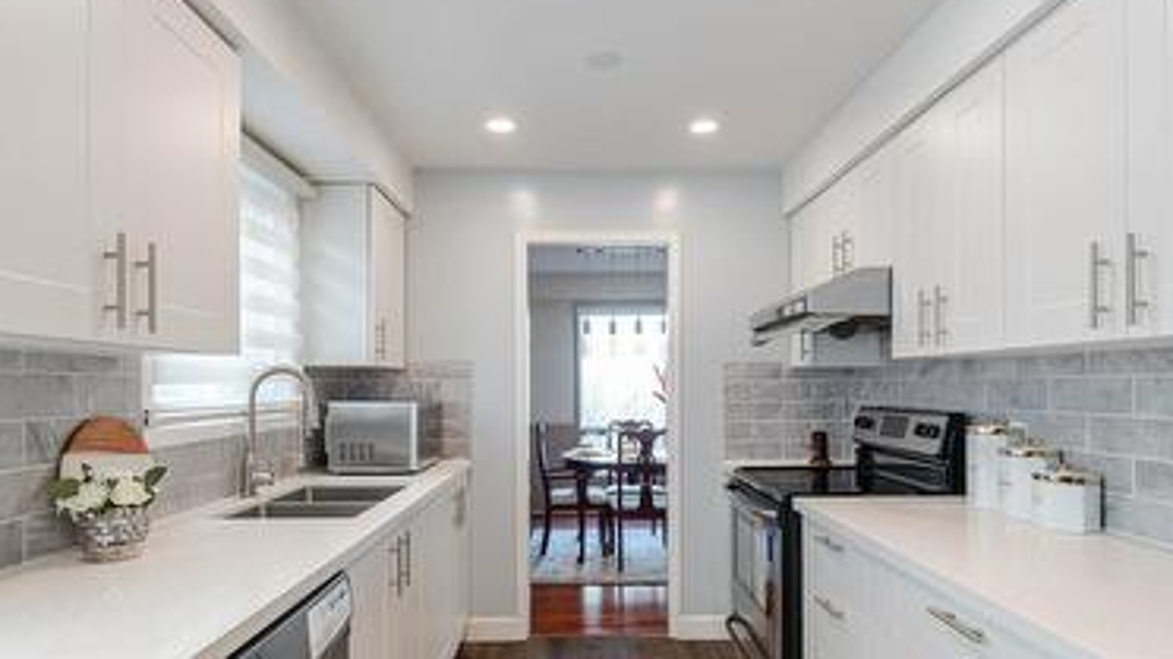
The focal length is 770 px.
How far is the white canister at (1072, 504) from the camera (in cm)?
199.8
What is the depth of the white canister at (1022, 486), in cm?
217.8
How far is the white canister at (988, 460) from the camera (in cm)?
238.1
